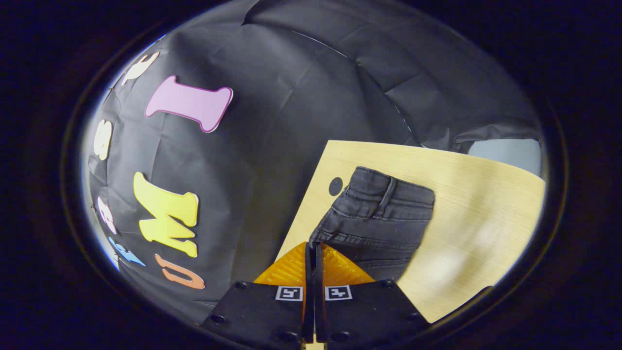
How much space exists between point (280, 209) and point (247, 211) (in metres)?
0.125

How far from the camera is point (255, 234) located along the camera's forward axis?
0.536 meters

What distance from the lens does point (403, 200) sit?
17.2 centimetres

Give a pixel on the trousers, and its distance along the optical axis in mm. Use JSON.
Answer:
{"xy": [379, 218], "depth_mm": 165}

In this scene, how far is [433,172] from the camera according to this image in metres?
0.204

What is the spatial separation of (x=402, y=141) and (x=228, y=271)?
3.841 feet

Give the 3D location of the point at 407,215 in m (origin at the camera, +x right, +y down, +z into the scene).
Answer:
(0.127, 0.054, 0.173)

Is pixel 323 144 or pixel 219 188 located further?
pixel 323 144

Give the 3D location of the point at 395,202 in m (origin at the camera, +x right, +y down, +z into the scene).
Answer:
(0.102, 0.033, 0.169)

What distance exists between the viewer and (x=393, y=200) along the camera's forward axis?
168 millimetres

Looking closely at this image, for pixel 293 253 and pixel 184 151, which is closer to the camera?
pixel 293 253

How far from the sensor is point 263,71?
39.0cm

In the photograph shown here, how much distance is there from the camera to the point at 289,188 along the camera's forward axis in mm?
557

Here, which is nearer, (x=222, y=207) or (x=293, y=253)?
(x=293, y=253)

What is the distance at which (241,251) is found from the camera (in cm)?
52.4

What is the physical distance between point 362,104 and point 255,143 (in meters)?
0.458

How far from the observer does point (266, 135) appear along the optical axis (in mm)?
467

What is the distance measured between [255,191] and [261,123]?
25.5 centimetres
